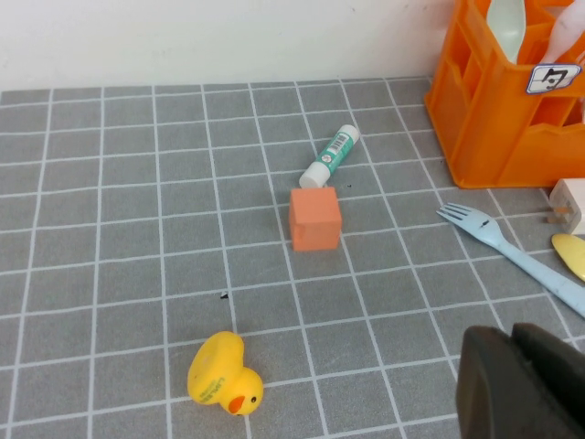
does pixel <114, 112> exceed 1000mm in distance from the camera
=> no
Give the depth of pixel <244, 281> relative to the camera. Answer in mm.
=> Pixel <244, 281> has a depth from the camera of 433mm.
Which of these two is further from the camera: pixel <176, 46>, pixel <456, 255>?
=> In terms of distance to the camera, between pixel <176, 46> and pixel <456, 255> the larger belongs to pixel <176, 46>.
Length of the straight line joining pixel <486, 18> and pixel <244, 281>? Answer in mm.
=> The Euclidean distance from pixel <486, 18> to pixel <244, 281> measures 289mm.
